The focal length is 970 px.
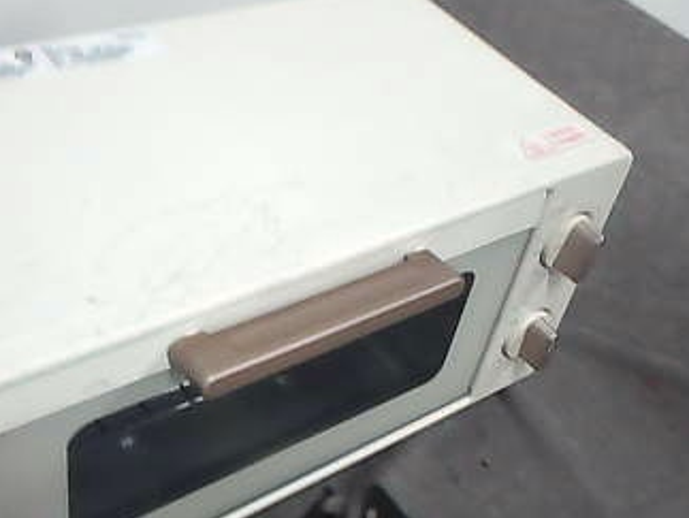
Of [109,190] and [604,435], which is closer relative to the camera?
[109,190]

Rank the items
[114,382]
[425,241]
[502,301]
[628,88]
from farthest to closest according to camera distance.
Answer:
[628,88]
[502,301]
[425,241]
[114,382]

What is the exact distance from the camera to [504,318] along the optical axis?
55.4 cm

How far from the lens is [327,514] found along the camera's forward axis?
11.6 cm

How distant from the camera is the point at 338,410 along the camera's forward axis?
1.673ft

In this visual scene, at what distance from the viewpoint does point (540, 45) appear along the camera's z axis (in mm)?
1043

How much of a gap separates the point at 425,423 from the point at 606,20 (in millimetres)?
693

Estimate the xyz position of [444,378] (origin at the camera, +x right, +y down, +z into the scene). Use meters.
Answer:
(0.059, 0.070, 0.562)

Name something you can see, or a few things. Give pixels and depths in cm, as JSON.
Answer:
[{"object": "oven", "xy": [188, 180], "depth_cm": 42.7}]

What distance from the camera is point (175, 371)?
1.270ft

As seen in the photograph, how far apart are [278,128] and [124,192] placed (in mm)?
89

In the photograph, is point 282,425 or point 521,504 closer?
point 282,425

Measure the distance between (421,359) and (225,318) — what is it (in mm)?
176

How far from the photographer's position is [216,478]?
47.8 centimetres

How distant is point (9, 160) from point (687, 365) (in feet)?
1.652

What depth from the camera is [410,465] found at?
59.1 cm

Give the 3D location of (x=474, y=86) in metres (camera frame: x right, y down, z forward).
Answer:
(0.071, -0.095, 0.532)

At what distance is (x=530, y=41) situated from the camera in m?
1.043
